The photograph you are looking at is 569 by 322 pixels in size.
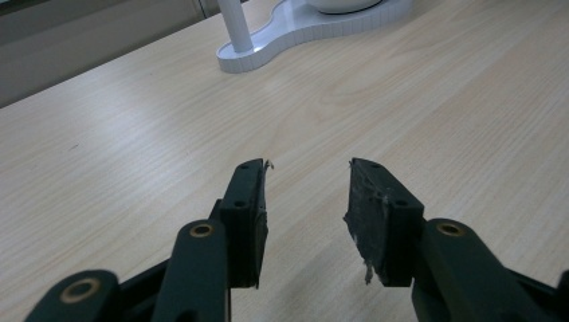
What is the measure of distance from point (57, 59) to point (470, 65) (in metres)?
1.33

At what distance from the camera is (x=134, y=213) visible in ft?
0.56

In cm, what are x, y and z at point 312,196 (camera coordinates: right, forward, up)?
(1.4, 15.4, -1.9)

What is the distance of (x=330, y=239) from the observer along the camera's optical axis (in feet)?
0.44

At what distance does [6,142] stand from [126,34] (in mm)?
1105

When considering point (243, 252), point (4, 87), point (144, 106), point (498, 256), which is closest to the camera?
point (243, 252)

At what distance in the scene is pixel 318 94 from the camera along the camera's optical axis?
22.8 centimetres

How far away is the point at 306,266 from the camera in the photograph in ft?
0.41

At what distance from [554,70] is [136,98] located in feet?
1.12

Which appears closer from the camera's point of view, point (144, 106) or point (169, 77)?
point (144, 106)

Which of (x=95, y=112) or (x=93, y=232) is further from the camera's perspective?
(x=95, y=112)

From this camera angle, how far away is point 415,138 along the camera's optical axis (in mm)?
170

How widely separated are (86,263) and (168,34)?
1369 mm

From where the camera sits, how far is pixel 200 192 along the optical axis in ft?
0.57

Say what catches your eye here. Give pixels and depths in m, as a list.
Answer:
- upright peg pole (238, 27): 0.276 m

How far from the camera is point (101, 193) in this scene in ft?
0.63

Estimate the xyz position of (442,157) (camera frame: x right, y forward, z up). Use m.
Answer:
(0.084, 0.156, 0.002)

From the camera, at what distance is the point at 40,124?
11.58 inches
